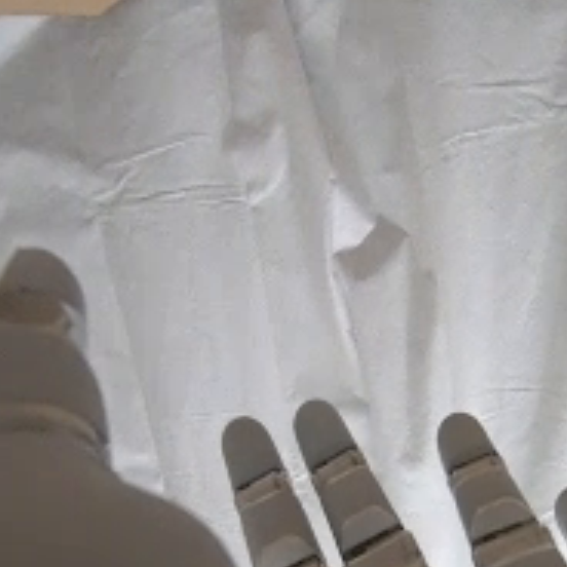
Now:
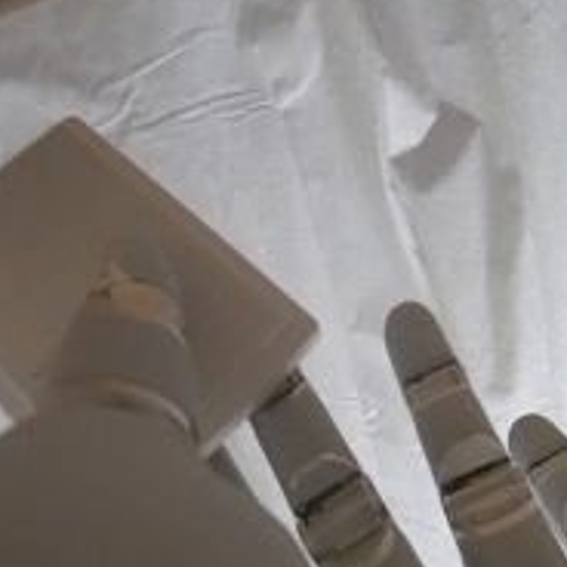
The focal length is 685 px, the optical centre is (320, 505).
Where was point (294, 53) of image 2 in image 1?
[265, 162]
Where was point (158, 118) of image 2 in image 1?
[147, 196]
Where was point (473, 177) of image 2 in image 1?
[399, 275]
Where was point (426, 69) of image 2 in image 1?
[369, 188]
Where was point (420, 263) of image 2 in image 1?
[353, 342]
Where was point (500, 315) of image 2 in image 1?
[415, 393]
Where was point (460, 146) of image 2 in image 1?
[391, 250]
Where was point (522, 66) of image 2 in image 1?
[442, 194]
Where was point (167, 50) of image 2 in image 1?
[163, 144]
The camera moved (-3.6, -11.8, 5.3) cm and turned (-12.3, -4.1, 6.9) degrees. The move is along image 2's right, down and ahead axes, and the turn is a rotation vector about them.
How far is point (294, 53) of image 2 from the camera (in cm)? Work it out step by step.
Match in image 1: (265, 162)
Lens distortion: small, but non-square pixels can throw off triangulation
Estimated depth ≈ 57.7 cm
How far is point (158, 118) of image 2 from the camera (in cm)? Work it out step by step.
Match in image 1: (147, 196)
Lens distortion: small, but non-square pixels can throw off triangulation
Estimated depth ≈ 63.1 cm
